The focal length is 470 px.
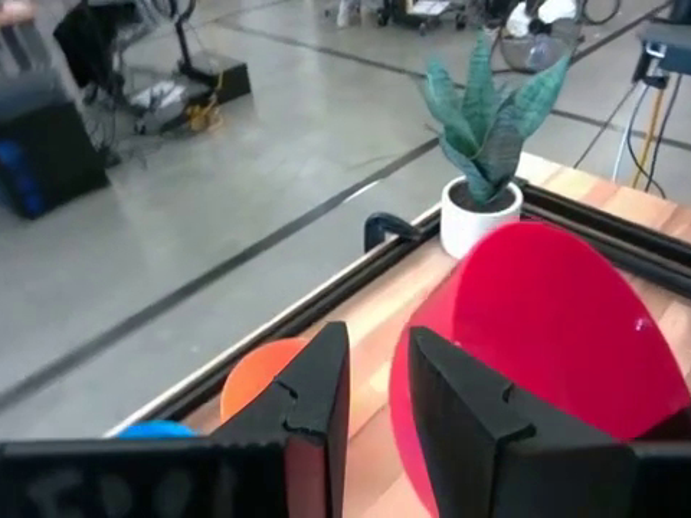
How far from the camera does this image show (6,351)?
1719mm

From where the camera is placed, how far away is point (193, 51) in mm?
3519

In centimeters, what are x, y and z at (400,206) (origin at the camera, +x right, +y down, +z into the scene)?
(26.2, -25.0, 223.0)

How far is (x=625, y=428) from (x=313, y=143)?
2.75 m

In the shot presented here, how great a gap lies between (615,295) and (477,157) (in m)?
0.35

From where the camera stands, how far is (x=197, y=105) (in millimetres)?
3148

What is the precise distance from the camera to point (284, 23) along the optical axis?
15.779 ft

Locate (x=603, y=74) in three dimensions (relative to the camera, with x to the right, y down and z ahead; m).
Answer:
(1.862, -1.335, 3.367)

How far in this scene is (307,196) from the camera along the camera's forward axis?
236.2 centimetres

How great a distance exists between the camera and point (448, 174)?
241.4cm

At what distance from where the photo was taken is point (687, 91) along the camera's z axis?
3073 mm

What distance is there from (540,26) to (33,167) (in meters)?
3.66

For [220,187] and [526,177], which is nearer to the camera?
[526,177]

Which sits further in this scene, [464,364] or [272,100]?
[272,100]

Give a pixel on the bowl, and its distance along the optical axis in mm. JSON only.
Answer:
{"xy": [552, 338], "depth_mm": 188}

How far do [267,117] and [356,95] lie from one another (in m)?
0.66

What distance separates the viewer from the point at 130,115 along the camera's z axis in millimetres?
3127

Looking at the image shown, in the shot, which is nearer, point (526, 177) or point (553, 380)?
point (553, 380)
